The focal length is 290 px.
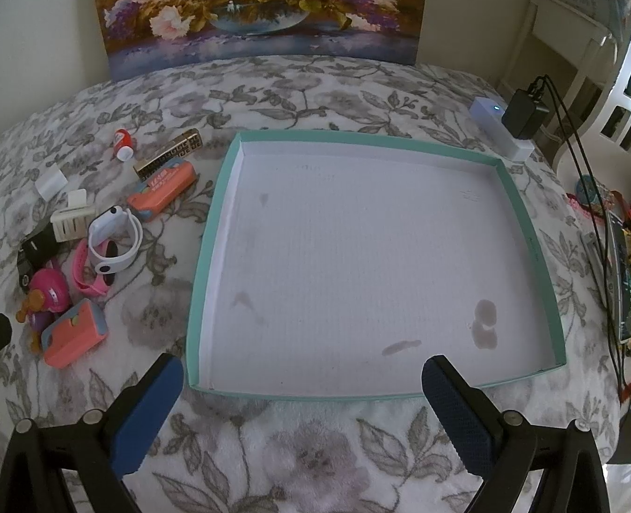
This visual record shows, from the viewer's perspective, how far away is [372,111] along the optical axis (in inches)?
13.26

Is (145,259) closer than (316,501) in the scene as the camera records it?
No

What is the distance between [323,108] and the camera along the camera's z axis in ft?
1.091

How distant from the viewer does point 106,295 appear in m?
0.203

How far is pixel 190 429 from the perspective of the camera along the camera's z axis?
0.160 meters

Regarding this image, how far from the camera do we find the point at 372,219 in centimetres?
24.9

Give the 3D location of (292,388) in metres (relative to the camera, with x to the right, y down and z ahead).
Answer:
(-0.015, 0.089, 0.180)

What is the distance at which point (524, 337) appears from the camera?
0.202 metres

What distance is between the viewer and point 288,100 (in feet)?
1.113

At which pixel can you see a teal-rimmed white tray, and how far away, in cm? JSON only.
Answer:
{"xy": [201, 269], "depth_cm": 19.1}

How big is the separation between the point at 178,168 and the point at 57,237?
0.478 feet

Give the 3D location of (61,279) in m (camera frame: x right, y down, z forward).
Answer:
(-0.218, 0.017, 0.175)

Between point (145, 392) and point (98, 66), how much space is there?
733 mm

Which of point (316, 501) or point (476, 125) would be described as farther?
point (476, 125)

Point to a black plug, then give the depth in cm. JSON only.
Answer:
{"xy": [510, 124], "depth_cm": 30.5}

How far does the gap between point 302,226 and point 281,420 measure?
15.3 cm

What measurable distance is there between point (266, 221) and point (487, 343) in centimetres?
21.4

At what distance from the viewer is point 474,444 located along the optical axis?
0.202 ft

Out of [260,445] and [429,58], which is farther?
[429,58]
